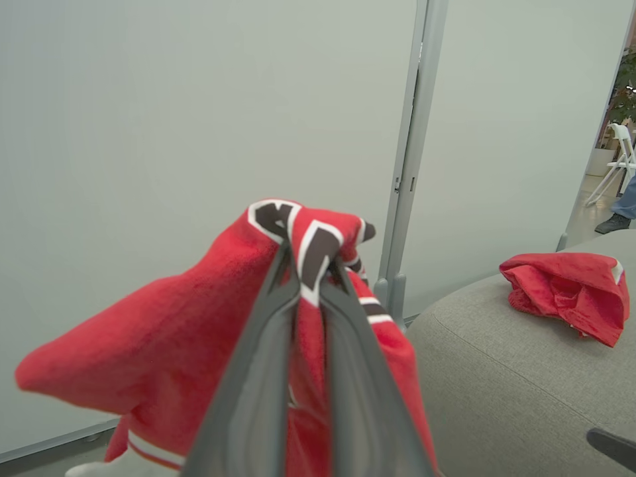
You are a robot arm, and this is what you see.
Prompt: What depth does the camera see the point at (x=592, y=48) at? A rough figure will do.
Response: 102 cm

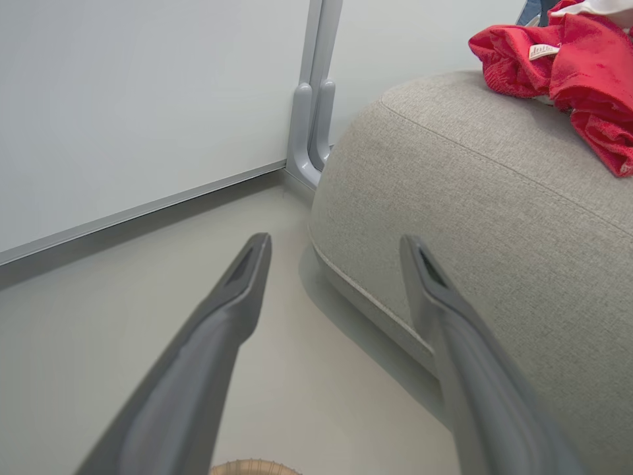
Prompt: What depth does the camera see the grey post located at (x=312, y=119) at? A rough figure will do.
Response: 66 cm

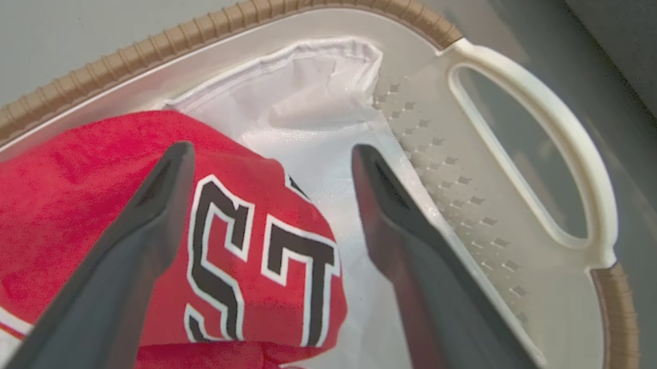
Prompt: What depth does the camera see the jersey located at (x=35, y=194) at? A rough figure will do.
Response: 13 cm

